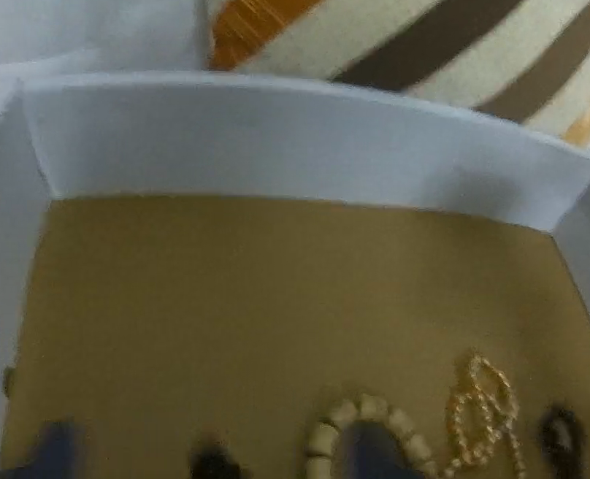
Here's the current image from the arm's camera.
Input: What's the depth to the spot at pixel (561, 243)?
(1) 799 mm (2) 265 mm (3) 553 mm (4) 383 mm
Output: (4) 383 mm
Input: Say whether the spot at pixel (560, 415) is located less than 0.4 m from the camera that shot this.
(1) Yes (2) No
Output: (1) Yes
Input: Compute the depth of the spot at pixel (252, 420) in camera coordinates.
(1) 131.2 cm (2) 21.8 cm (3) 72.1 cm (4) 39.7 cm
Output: (2) 21.8 cm
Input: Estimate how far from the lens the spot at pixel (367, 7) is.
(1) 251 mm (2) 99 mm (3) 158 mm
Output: (1) 251 mm
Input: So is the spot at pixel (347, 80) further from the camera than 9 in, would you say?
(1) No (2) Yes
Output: (2) Yes
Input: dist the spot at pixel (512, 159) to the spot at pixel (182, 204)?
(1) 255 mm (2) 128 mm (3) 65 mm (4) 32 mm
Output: (1) 255 mm
